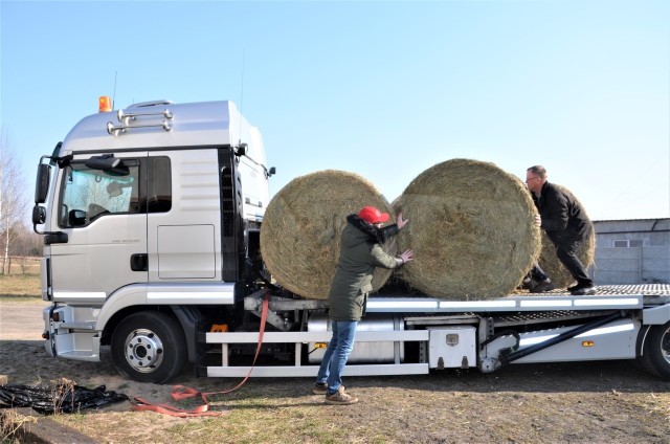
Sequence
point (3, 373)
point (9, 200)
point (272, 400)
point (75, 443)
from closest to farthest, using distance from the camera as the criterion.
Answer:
point (75, 443) → point (272, 400) → point (3, 373) → point (9, 200)

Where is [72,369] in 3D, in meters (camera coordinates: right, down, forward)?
(-3.31, 1.86, 6.52)

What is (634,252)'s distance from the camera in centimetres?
1151

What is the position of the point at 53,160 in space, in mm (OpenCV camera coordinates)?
(-3089, -673, 5680)

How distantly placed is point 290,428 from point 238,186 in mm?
2504

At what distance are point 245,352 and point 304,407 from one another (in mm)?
1039

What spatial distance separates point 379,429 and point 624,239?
1113 centimetres

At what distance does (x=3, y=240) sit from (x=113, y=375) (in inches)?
1020

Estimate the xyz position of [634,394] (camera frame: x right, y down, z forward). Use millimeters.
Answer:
(3049, 1750, 5254)

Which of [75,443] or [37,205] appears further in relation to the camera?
[37,205]

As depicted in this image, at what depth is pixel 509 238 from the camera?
5.30m

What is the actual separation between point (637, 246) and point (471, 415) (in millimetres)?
9789

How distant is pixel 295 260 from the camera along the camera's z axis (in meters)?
5.31

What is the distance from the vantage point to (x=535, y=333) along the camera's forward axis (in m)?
5.61

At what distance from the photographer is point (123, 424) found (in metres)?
4.49

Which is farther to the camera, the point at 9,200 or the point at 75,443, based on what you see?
the point at 9,200

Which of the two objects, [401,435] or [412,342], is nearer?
[401,435]

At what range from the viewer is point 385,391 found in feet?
17.5

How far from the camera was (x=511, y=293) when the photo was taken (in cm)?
558

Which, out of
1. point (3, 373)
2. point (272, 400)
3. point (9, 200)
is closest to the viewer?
point (272, 400)

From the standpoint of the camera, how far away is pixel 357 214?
5.08m

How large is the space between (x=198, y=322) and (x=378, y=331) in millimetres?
1919

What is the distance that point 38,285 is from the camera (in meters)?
22.0
